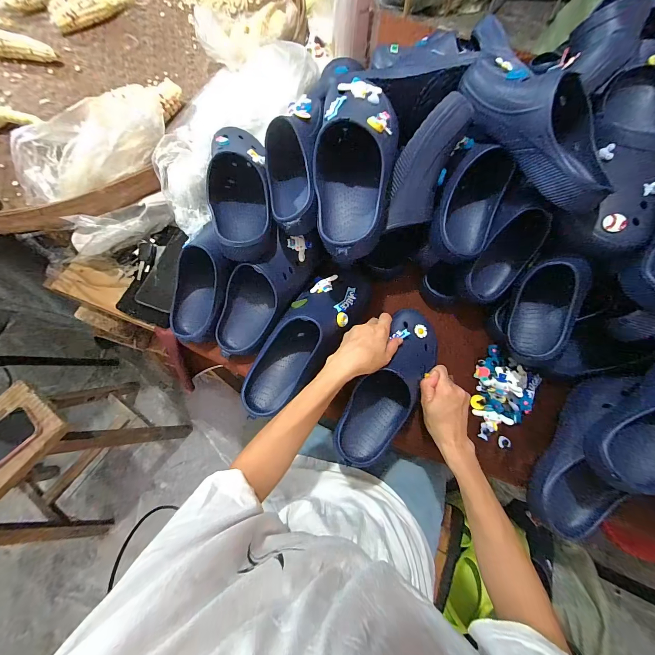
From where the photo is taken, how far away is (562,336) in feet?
1.50

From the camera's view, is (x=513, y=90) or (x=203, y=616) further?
(x=513, y=90)

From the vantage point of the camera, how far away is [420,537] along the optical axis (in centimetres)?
53.2

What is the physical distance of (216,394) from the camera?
1125 mm

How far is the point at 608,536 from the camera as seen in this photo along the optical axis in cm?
111.5

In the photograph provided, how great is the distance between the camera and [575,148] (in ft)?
1.43

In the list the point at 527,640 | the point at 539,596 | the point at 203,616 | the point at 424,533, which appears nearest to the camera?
the point at 203,616

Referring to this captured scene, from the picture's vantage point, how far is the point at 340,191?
45.2cm

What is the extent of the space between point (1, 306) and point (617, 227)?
49.27 inches

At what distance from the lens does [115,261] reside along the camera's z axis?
59.7 centimetres

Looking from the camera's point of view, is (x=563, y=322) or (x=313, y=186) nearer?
(x=313, y=186)

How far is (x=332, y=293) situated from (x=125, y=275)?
42.7 cm

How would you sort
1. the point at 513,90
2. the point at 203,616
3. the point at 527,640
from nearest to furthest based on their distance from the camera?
the point at 203,616, the point at 527,640, the point at 513,90

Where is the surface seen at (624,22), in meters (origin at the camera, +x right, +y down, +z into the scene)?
(0.506, -0.521, 0.495)

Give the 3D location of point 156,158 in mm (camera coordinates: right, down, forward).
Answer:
(-297, -295, 513)

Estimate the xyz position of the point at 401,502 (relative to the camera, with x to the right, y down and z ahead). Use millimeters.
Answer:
(135, 318, 546)

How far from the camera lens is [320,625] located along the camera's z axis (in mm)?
231

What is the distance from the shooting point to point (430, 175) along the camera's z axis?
45.0 cm

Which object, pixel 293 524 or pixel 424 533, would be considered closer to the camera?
pixel 293 524

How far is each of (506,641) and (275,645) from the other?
0.901 feet

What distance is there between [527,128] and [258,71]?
0.55 metres

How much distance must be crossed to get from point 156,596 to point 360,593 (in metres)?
0.20

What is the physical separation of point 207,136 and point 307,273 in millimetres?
308
